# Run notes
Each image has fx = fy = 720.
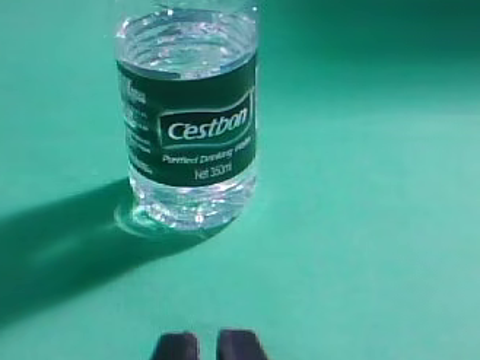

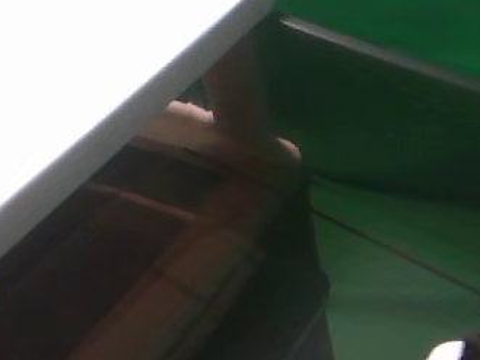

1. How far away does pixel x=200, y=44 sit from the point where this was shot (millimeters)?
300
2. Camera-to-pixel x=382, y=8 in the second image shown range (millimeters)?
568
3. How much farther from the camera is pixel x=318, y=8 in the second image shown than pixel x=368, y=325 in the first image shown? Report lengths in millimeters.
311
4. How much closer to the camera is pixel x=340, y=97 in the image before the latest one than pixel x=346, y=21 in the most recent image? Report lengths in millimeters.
165
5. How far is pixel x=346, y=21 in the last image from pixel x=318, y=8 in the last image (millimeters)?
26
